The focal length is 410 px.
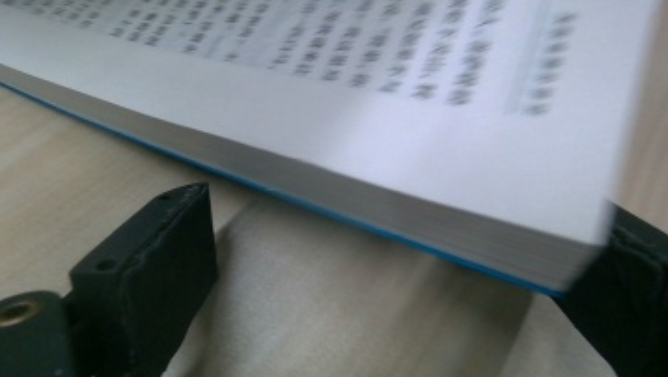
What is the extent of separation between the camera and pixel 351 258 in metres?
0.107

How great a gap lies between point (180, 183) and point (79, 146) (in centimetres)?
3.5

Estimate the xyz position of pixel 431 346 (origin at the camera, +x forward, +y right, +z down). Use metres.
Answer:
(0.098, 0.023, 0.038)

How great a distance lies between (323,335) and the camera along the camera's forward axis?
0.321 ft

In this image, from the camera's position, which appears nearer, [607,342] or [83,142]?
[607,342]

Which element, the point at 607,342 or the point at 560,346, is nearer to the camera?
the point at 607,342

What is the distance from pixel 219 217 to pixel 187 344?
3.2cm

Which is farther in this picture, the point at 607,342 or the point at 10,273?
the point at 10,273

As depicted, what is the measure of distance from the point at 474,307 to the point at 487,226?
4.1 centimetres

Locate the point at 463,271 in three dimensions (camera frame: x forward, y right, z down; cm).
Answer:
(10.7, 3.4, 2.2)

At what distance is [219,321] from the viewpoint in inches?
3.87

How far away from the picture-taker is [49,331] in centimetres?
5.3

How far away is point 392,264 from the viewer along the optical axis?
10.7 cm

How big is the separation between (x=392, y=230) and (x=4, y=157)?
0.114 metres

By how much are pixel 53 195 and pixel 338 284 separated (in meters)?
0.083

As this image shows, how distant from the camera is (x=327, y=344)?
9.7 centimetres

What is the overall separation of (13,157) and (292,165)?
0.090 m

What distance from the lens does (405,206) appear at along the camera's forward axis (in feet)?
0.252

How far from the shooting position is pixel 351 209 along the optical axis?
3.38 inches

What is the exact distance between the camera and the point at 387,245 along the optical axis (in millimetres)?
110

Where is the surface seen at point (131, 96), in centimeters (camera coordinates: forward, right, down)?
(10.6, -5.4, -2.4)
